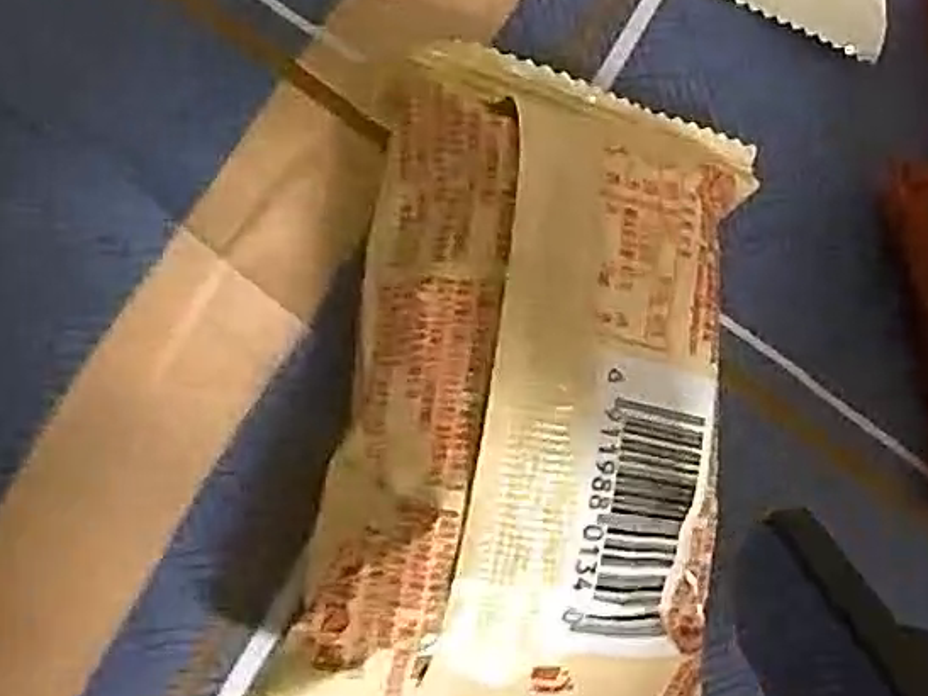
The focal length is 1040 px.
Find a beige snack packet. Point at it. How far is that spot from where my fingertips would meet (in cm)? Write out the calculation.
Where the fingertips would meet: pixel (319, 501), depth ≈ 13.1 cm
Beige snack packet: pixel (509, 554), depth ≈ 12.5 cm
Ahead = object depth − fingertip depth = 12.5 − 13.1 = -0.6 cm
Right of the fingertips ≈ 2.4 cm
Down from the fingertips ≈ 0.6 cm
Straight-line distance = √(ahead² + right² + down²) = √((-0.6)² + 2.4² + 0.6²) = 2.5 cm
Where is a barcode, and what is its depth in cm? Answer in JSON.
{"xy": [650, 447], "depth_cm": 13.0}
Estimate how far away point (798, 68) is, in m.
0.186
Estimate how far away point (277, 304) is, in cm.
16.7
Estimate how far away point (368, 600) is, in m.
0.128
